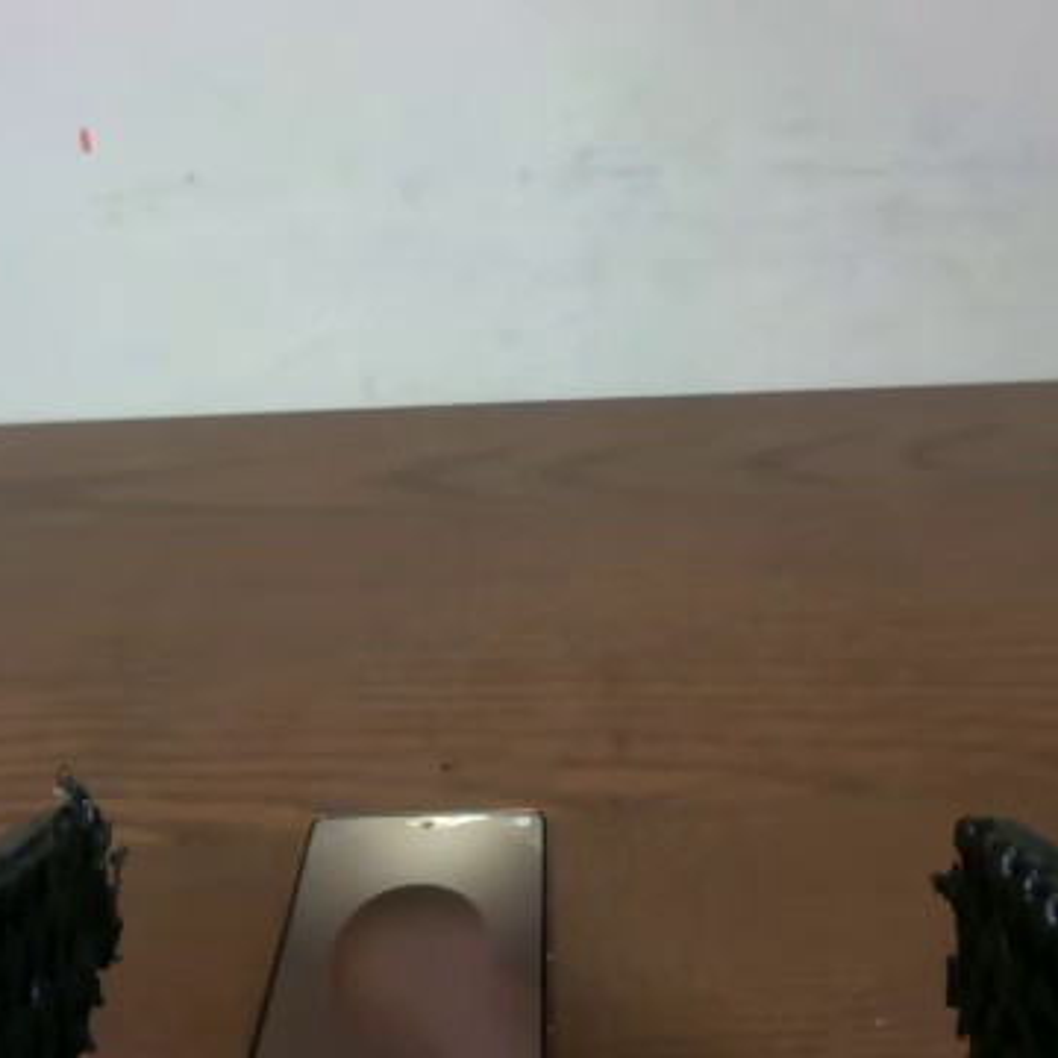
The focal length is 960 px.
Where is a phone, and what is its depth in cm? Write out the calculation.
Position in the image: (412, 965)
Opposite edges: (283, 934), (548, 934)
Span in pixels = 548 - 283 = 265 px
True span: about 7.8 cm
Distance from the camera = focal length * true span / span in pixels = 960 * 7.8 / 265 = 28.3 cm
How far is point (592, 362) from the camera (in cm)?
61.6
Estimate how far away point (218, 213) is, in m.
0.55
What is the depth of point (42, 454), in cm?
55.9
